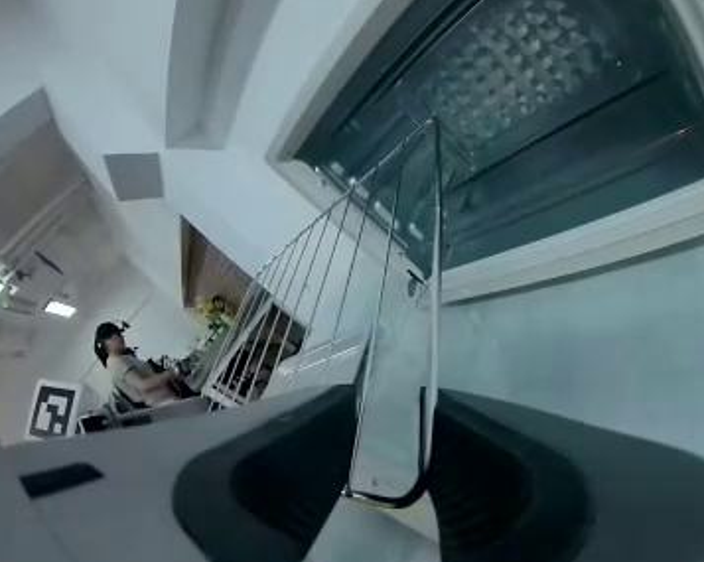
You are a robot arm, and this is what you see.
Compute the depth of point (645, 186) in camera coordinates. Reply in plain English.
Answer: The range from the camera to point (645, 186) is 163 mm.
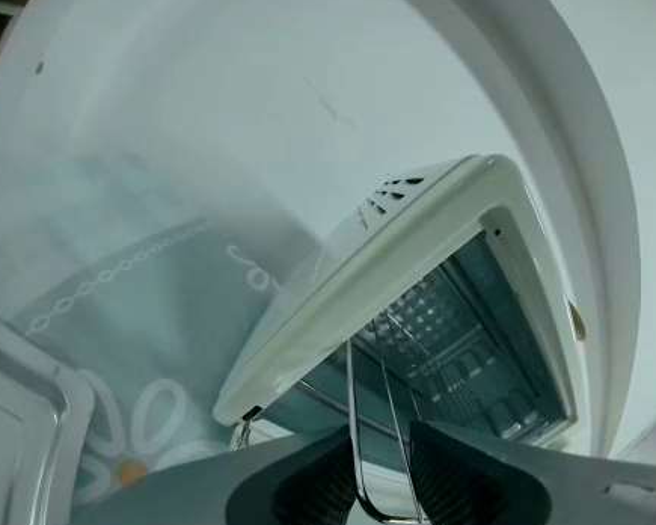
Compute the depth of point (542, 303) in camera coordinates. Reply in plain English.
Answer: The range from the camera to point (542, 303) is 95 mm.
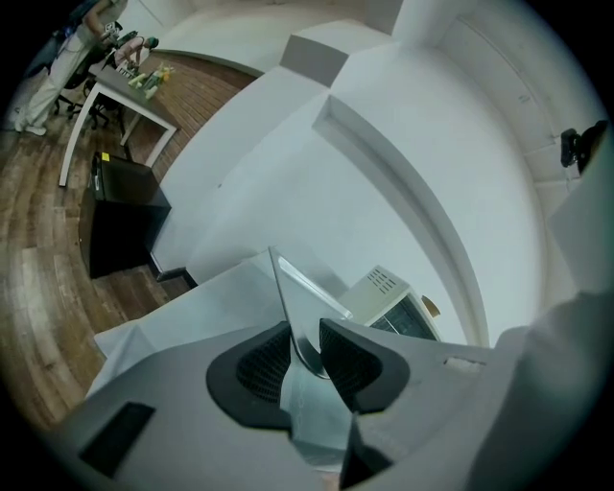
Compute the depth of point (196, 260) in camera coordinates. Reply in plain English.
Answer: The range from the camera to point (196, 260) is 845 mm.
